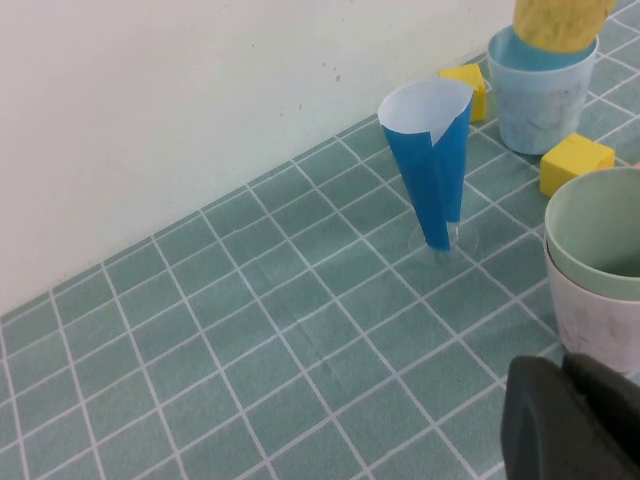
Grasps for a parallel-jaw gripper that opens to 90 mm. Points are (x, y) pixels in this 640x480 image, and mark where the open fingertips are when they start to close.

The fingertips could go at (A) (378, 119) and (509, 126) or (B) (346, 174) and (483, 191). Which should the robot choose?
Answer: A

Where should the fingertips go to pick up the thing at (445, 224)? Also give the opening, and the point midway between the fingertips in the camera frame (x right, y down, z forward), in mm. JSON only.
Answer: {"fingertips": [[369, 153], [496, 129]], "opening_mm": 81, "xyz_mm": [70, -67, 392]}

